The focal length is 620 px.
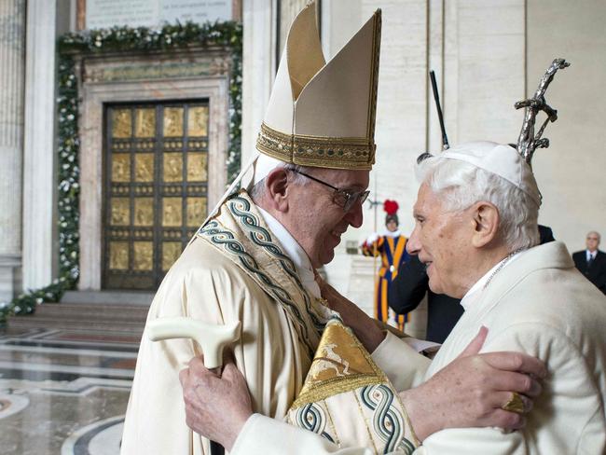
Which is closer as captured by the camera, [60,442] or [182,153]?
[60,442]

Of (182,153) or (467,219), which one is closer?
(467,219)

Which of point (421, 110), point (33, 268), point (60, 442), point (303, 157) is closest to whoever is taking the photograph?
point (303, 157)

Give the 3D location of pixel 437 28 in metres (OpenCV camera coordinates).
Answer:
(1.85, -2.74, 8.58)

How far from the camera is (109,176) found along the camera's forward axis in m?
10.5

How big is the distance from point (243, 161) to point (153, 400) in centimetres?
778

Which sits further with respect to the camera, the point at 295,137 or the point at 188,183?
the point at 188,183

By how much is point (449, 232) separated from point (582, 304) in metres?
0.40

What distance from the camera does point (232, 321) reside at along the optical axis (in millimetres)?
1493

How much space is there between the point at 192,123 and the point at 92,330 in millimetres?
3672

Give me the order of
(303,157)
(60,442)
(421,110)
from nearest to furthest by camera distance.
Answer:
(303,157), (60,442), (421,110)

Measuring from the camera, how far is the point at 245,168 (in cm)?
193

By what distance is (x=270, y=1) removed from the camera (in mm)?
9227

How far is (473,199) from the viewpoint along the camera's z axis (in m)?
1.59

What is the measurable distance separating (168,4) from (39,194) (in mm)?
3694

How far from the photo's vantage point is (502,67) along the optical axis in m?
8.48

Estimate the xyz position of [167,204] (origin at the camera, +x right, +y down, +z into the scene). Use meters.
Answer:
(-2.25, -0.38, 10.34)

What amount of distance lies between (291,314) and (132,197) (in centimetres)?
927

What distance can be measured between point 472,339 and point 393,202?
5.91 m

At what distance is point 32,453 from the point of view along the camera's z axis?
3.89 m

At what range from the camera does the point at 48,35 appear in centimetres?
1006

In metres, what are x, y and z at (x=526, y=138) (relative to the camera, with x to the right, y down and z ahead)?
(1.14, -0.45, 3.17)

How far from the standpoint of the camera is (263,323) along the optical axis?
61.4 inches
